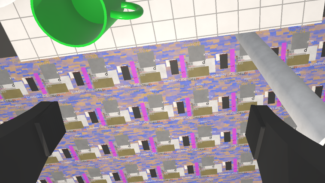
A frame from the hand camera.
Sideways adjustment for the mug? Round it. left 15 cm
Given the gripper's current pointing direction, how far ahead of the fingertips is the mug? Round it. approx. 30 cm
